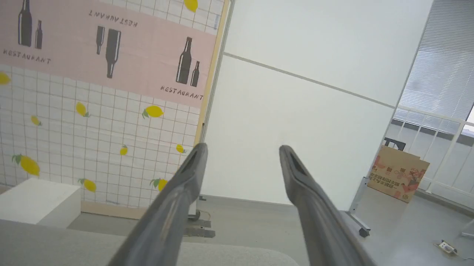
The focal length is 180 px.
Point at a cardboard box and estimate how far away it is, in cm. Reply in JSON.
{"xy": [398, 173], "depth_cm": 186.1}
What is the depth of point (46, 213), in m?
0.625
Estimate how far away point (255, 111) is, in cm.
101.2
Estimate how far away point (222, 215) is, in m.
1.079
